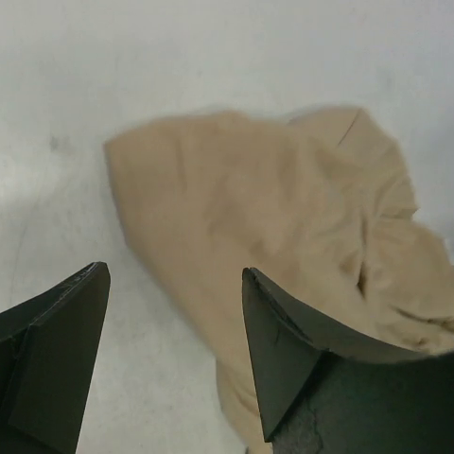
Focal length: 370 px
Tell me the along-axis distance from the gripper's tips to the tan cloth at 305,200. Tell me briefly.
Roughly 18.7 cm ahead of the tips.

Is the tan cloth at 305,200 on the left or right of the gripper as seen in the photo? Tell me briefly.
The tan cloth at 305,200? right.

